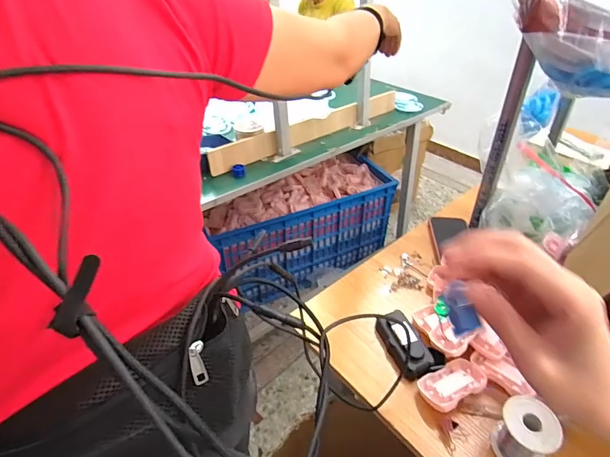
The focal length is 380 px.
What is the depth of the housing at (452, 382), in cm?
51.9
